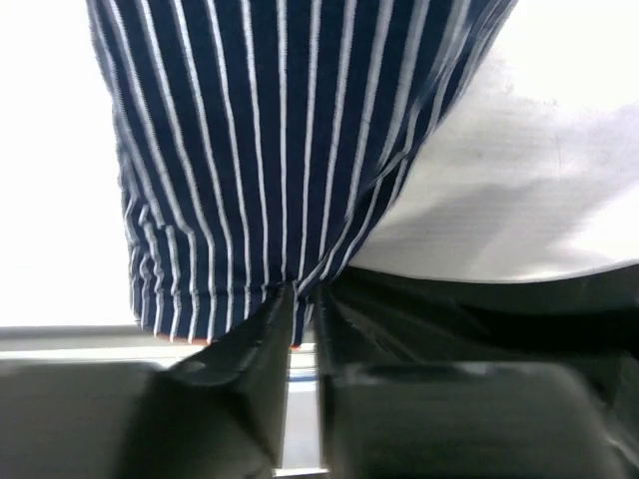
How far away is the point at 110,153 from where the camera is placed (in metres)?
0.133

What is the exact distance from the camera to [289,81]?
0.328 ft

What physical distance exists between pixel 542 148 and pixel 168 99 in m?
0.131

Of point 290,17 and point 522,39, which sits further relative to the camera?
point 522,39

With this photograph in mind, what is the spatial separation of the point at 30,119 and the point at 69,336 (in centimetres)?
16.2

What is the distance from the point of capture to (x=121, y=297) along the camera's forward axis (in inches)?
8.00

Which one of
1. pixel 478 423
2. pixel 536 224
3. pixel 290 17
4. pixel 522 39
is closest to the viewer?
pixel 478 423

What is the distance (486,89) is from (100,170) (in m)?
0.134

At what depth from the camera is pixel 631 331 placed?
123 millimetres

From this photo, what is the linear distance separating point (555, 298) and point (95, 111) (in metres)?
0.165

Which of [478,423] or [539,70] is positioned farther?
[539,70]

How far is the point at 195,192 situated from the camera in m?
0.125

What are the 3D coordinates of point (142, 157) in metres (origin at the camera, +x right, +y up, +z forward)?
(-0.052, 0.026, 0.116)

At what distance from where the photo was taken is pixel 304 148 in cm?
11.5

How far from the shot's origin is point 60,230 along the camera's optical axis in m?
0.160

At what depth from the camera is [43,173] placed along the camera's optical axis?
0.137 metres

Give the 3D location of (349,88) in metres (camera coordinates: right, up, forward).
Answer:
(0.009, 0.041, 0.102)
